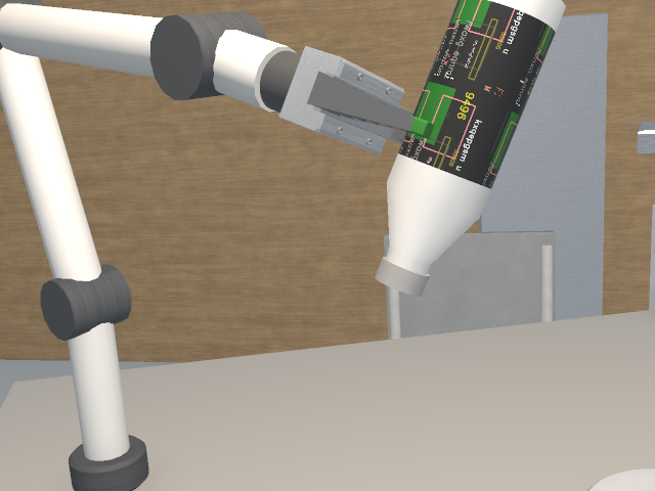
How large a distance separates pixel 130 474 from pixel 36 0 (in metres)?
0.471

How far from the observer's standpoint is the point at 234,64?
56.6 cm

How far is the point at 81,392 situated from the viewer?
0.817m

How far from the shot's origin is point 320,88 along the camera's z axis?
47.3cm

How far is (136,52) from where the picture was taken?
0.633 metres

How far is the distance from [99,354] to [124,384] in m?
0.312

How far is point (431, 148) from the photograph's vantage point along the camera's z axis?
0.466 metres

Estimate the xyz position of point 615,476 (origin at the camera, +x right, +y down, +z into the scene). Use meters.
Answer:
(0.266, 0.213, 0.781)

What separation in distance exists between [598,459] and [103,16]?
62.7cm

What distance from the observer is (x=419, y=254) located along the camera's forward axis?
48.4cm

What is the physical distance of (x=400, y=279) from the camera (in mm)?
486

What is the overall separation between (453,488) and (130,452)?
0.324 m

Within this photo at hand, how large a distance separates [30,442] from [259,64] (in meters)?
0.609

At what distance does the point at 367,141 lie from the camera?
54.2cm

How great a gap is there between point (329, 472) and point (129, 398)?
329 mm

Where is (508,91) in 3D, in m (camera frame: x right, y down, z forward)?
(0.099, -0.084, 0.460)

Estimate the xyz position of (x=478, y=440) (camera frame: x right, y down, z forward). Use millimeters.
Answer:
(161, 208, 900)

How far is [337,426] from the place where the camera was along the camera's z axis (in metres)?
0.952
